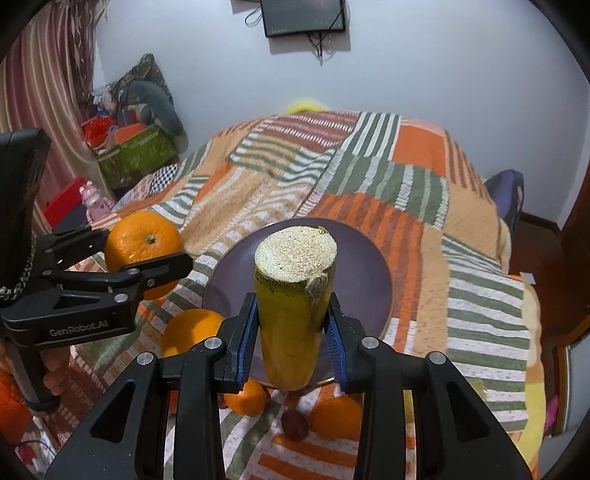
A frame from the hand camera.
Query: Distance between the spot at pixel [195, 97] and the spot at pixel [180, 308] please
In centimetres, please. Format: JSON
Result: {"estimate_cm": 145.5}
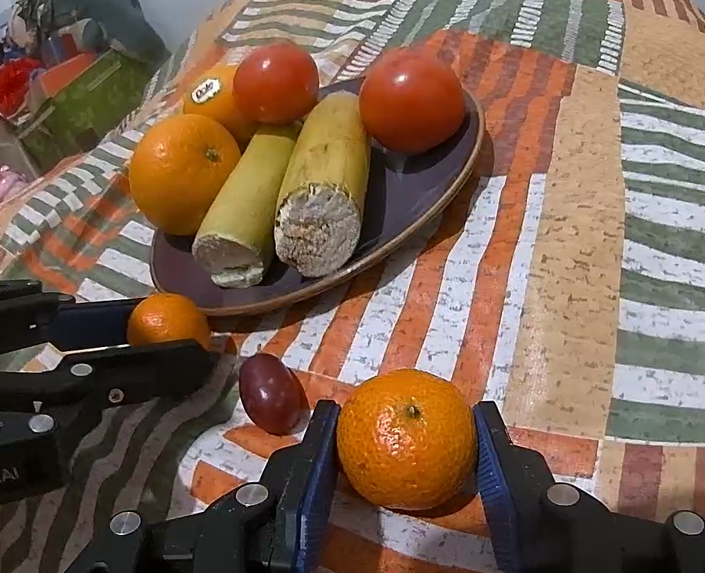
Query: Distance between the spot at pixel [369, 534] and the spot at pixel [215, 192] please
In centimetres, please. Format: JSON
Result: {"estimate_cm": 17.7}
